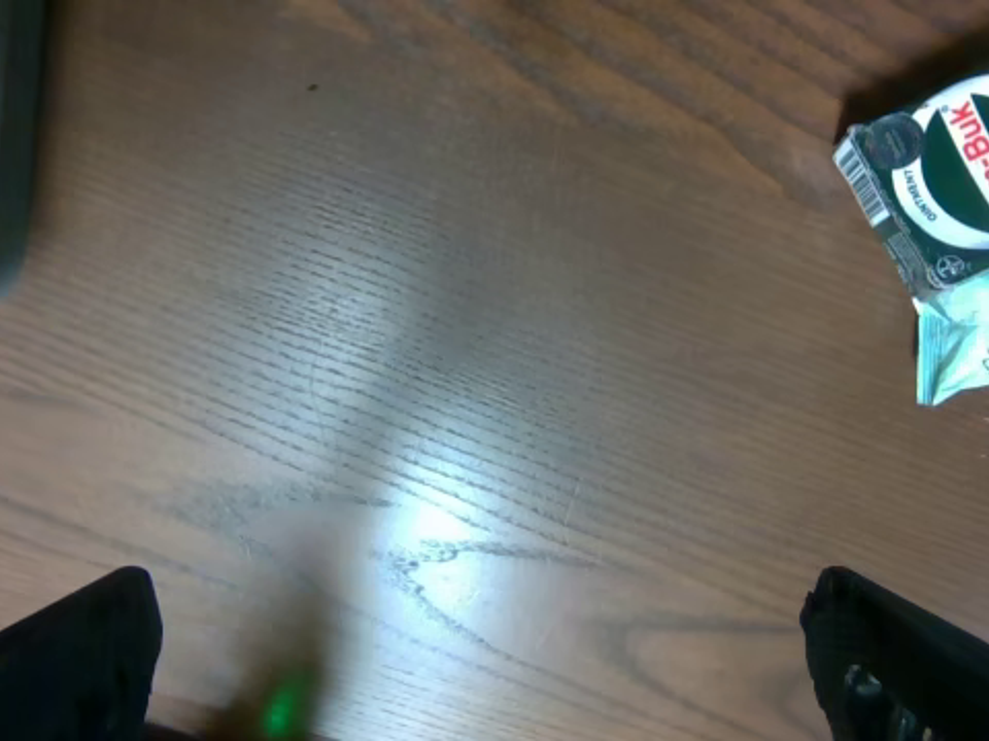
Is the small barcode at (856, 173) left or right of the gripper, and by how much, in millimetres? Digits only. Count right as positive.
+132
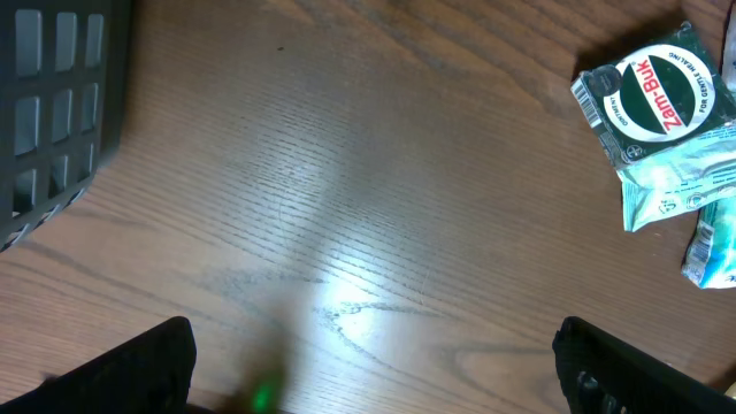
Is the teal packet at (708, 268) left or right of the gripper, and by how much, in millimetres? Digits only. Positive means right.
+242
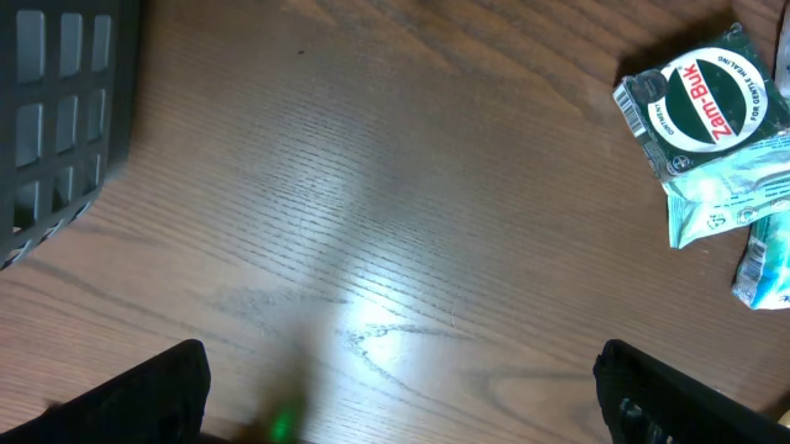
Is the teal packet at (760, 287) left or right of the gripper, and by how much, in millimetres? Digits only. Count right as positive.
+242
